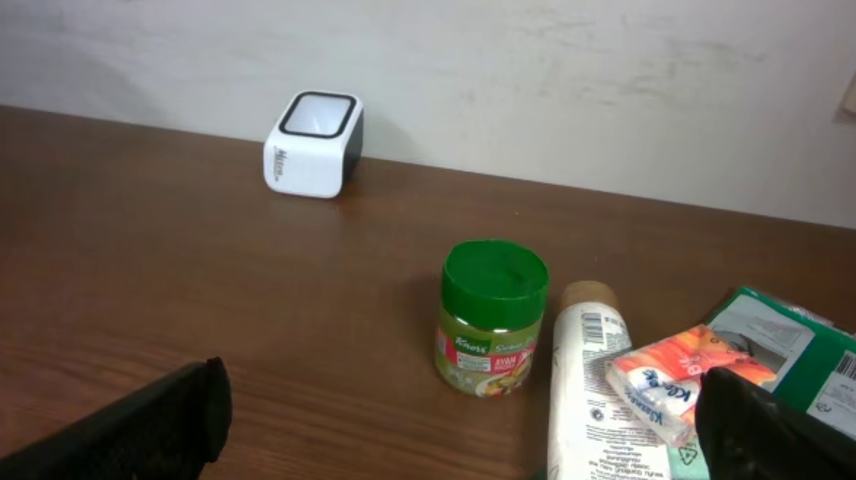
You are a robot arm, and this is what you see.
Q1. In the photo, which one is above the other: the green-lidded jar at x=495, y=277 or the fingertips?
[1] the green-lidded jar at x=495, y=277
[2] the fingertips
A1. 1

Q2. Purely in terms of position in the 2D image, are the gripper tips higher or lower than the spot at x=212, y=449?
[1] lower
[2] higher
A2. 2

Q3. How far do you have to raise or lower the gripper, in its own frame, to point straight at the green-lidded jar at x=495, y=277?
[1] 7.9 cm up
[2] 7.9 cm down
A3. 2

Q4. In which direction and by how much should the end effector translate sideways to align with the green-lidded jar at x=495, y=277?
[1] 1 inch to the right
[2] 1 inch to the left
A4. 1

